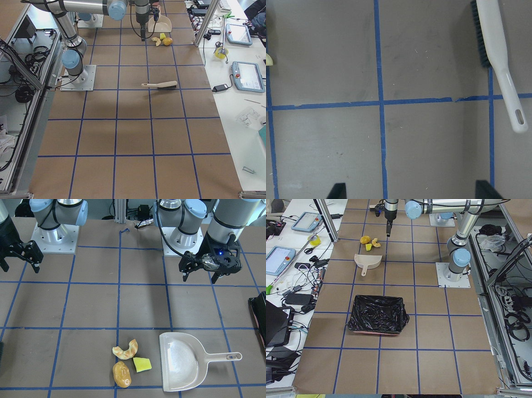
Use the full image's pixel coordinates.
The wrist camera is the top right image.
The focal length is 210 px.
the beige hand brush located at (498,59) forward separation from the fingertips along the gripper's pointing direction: 25.4 cm
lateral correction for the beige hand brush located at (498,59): right
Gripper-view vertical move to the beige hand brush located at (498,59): up
